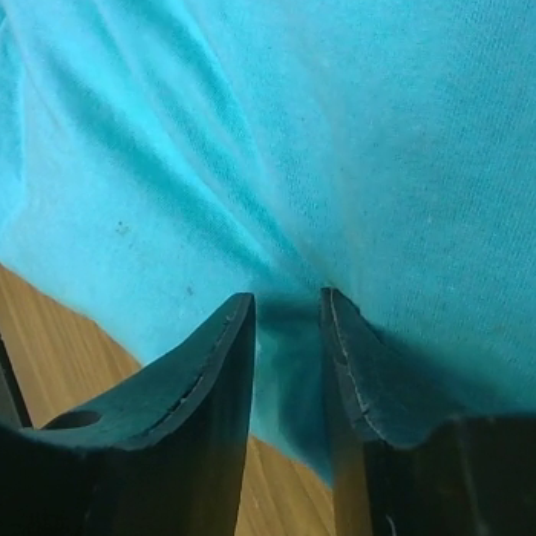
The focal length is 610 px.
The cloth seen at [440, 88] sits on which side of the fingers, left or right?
right
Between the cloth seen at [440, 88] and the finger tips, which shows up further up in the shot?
the cloth seen at [440, 88]
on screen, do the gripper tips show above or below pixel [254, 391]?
above
